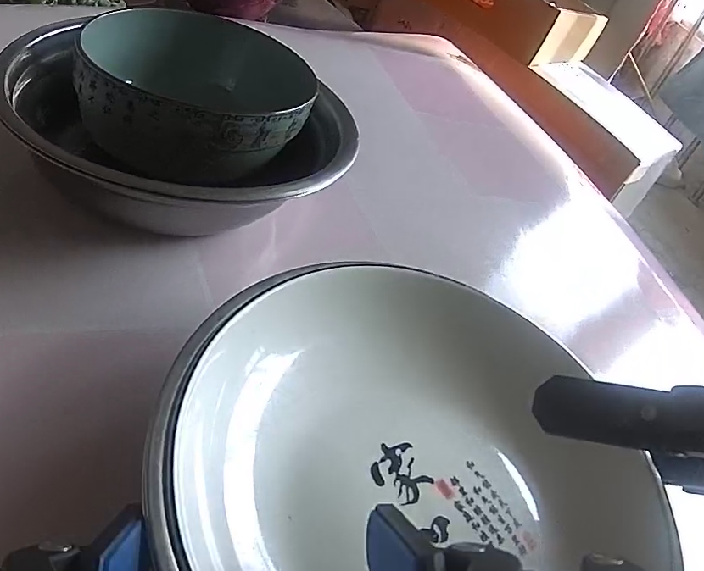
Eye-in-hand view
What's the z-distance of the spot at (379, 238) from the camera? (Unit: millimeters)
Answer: It's roughly 323 millimeters from the lens.
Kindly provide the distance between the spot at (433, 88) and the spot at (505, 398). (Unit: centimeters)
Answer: Estimated: 35.4 centimeters.
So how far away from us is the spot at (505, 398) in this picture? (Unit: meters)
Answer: 0.223 meters or so.
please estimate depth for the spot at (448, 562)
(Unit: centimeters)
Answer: It's 9.6 centimeters away.
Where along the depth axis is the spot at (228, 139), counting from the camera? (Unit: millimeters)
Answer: 248 millimeters.
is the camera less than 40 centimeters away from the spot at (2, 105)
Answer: Yes
